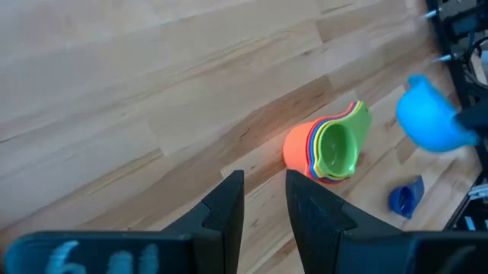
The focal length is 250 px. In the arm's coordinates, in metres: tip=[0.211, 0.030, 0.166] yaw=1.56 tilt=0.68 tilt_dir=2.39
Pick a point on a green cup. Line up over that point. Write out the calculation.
Green cup: at (343, 135)
Spot straight below the gripper: (175, 176)
Offset right in the picture ≈ 0.195 m
Offset up in the picture ≈ 0.049 m
Picture right, in the arm's axes = (cos(yaw), sin(yaw)) = (cos(1.56), sin(1.56)) = (0.011, 1.000)
Picture up, in the arm's axes = (-sin(yaw), cos(yaw)) = (-1.000, 0.011)
Move = offset right · picture right + offset up · picture up = 0.195 · (0.011, 1.000) + 0.049 · (-1.000, 0.011) = (-0.047, 0.196) m
Target = tip + move = (0.211, 0.030) + (-0.047, 0.196) = (0.164, 0.226) m
Length of the move = √((-0.047)² + 0.196²) = 0.202 m
Lined up already (within 0.02 m)? 0.202 ≥ 0.02, so no
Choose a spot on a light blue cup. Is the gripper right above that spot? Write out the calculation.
Light blue cup: at (450, 138)
Spot straight below the gripper: (175, 176)
Offset right in the picture ≈ 0.175 m
Offset up in the picture ≈ 0.030 m
Picture right, in the arm's axes = (cos(yaw), sin(yaw)) = (cos(1.56), sin(1.56)) = (0.011, 1.000)
Picture up, in the arm's axes = (-sin(yaw), cos(yaw)) = (-1.000, 0.011)
Move = offset right · picture right + offset up · picture up = 0.175 · (0.011, 1.000) + 0.030 · (-1.000, 0.011) = (-0.028, 0.175) m
Target = tip + move = (0.211, 0.030) + (-0.028, 0.175) = (0.183, 0.205) m
Length of the move = √((-0.028)² + 0.175²) = 0.177 m
Lined up (within 0.02 m)? 0.177 ≥ 0.02, so no
